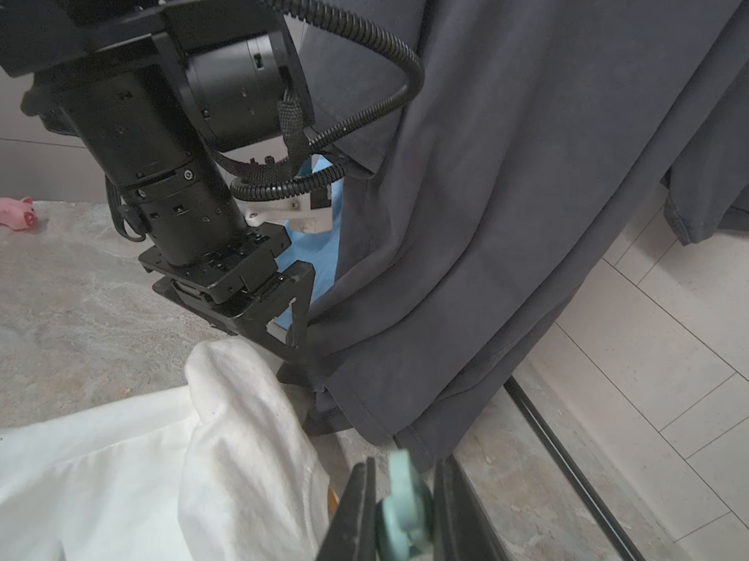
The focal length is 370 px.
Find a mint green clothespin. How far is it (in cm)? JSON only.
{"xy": [401, 516], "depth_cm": 7.1}
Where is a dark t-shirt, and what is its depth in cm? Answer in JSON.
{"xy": [549, 146], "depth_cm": 32.3}
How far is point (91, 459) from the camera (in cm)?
25.1
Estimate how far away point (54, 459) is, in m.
0.239
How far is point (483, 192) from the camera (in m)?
0.342
